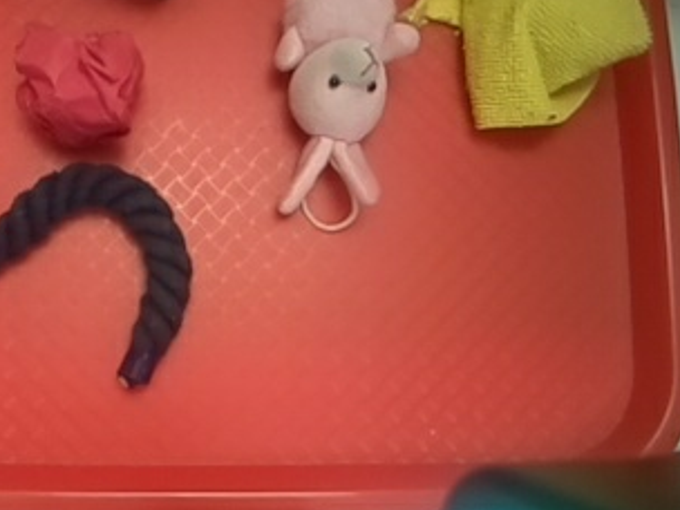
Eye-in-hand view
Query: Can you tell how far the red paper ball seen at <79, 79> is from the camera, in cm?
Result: 24.3 cm, roughly.
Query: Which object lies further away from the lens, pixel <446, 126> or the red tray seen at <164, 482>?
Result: The farther one is pixel <446, 126>.
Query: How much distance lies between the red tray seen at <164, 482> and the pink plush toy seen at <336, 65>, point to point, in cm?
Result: approx 16.4 cm
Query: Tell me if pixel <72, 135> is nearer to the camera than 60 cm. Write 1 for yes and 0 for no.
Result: 1
